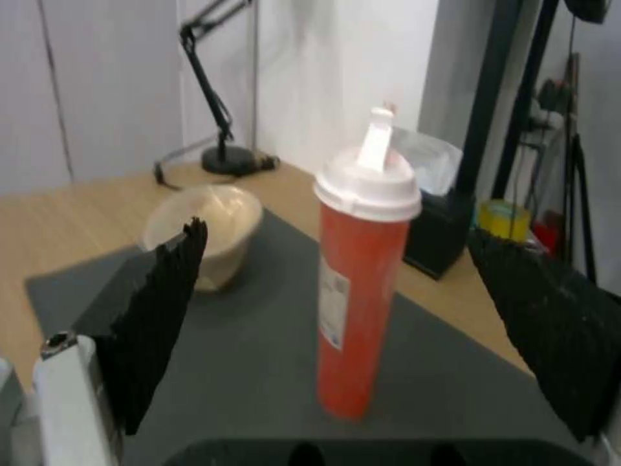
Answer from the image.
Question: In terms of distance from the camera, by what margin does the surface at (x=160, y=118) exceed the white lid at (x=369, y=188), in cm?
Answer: 91.9

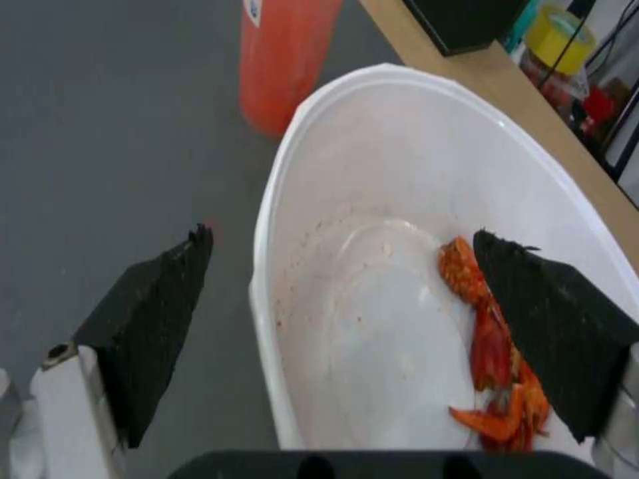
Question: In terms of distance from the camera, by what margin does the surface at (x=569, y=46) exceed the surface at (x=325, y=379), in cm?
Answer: 42.2

